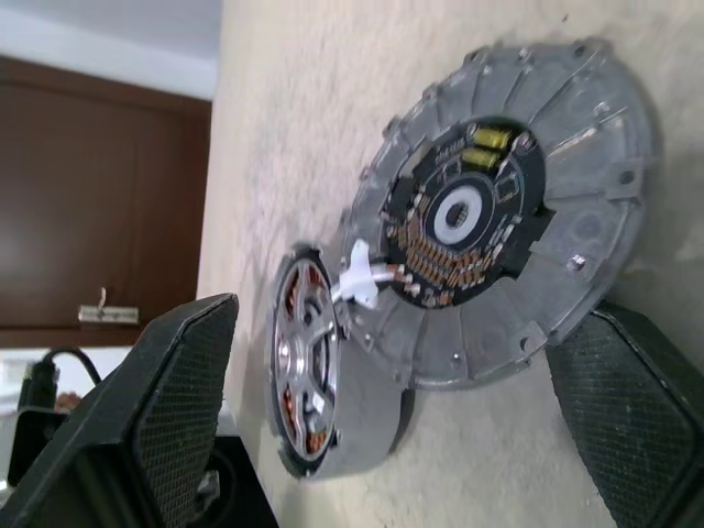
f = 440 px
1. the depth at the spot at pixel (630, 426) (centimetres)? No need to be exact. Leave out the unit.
7
